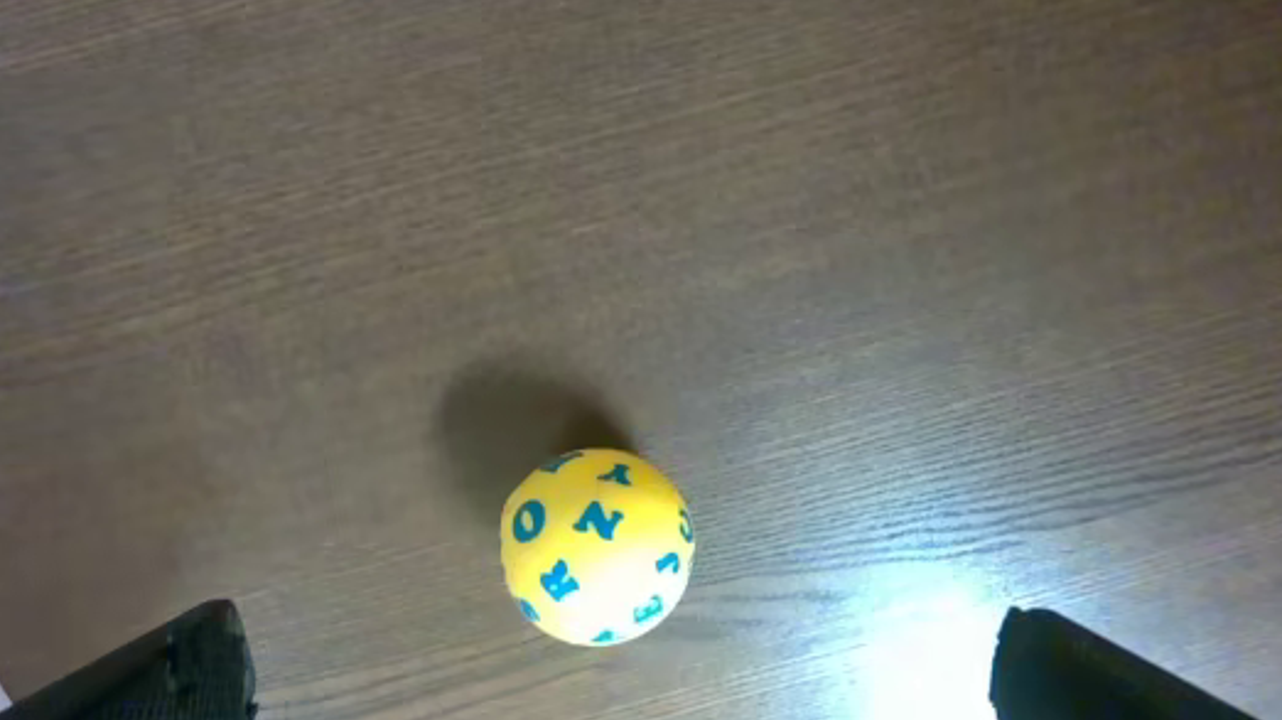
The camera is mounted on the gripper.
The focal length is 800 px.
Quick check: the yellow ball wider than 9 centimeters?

No.

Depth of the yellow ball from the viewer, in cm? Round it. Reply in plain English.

I'd say 25 centimeters.

